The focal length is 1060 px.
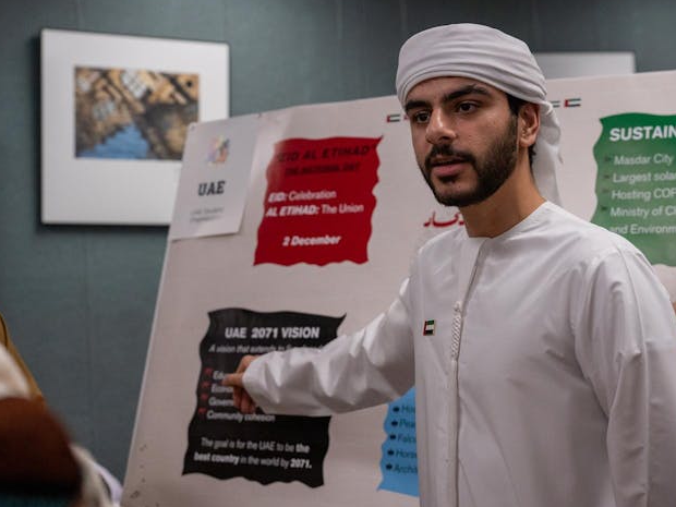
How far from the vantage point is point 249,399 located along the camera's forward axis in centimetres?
253

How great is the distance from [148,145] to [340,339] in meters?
2.70

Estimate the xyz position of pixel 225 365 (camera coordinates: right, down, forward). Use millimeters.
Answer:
(-298, 297, 2837)

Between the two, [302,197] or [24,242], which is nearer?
[302,197]

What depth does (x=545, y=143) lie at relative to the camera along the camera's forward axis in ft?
6.87

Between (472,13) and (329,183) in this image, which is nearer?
(329,183)

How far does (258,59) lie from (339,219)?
2.53m

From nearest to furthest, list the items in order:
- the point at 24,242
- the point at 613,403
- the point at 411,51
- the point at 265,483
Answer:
the point at 613,403 < the point at 411,51 < the point at 265,483 < the point at 24,242

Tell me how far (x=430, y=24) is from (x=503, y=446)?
12.7 ft

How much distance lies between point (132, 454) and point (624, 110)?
1.60m

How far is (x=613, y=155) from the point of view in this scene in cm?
244

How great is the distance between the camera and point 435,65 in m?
2.00

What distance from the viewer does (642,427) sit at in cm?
172

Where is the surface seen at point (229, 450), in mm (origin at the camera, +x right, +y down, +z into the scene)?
(-277, 505, 2743)

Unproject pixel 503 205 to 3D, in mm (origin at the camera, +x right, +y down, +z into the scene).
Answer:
(313, -91, 2003)

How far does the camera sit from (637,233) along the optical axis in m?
2.39

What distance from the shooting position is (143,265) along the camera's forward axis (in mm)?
4922

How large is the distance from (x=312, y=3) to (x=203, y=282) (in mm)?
2622

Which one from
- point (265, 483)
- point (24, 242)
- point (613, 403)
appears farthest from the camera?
point (24, 242)

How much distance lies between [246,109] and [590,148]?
9.36 feet

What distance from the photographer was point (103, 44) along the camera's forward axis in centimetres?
479

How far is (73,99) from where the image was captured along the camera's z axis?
187 inches

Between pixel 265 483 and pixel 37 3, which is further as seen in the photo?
pixel 37 3
